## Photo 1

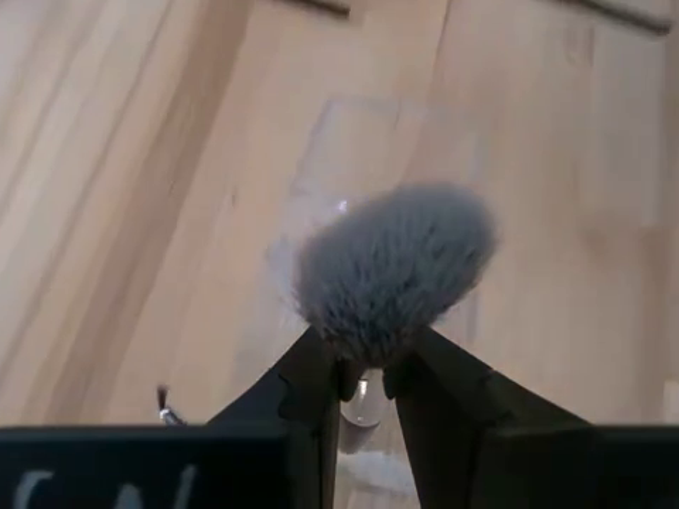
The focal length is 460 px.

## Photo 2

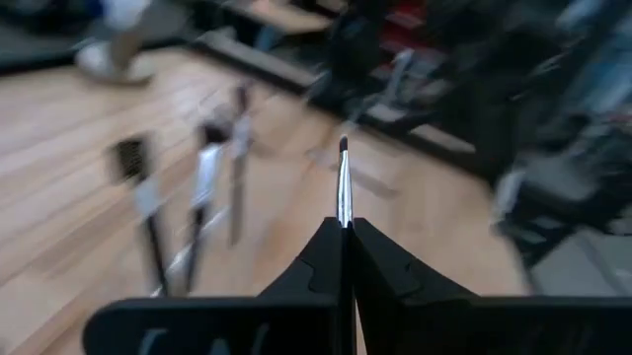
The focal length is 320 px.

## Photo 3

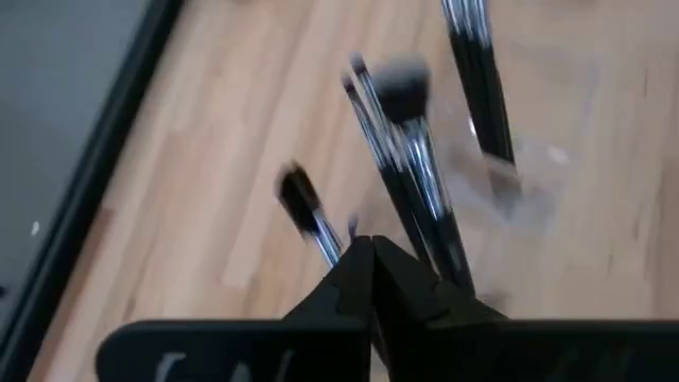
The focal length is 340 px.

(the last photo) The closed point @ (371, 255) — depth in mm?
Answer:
89 mm
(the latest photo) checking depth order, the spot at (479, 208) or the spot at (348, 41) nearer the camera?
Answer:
the spot at (479, 208)
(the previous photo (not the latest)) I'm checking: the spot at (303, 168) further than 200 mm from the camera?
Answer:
yes
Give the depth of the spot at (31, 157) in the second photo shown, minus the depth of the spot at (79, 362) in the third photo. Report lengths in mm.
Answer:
56 mm
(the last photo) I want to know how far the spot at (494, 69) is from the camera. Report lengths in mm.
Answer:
162 mm
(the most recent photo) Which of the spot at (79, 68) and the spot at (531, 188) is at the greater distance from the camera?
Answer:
the spot at (79, 68)
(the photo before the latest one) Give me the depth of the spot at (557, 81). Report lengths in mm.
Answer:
551 mm
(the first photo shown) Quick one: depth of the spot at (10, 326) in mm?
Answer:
207 mm
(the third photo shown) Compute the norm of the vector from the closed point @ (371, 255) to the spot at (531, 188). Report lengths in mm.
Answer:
161 mm
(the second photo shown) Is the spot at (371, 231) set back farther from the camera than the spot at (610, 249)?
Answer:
no
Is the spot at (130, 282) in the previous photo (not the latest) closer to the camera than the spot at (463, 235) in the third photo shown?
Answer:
no
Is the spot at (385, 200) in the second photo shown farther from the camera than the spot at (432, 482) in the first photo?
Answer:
yes
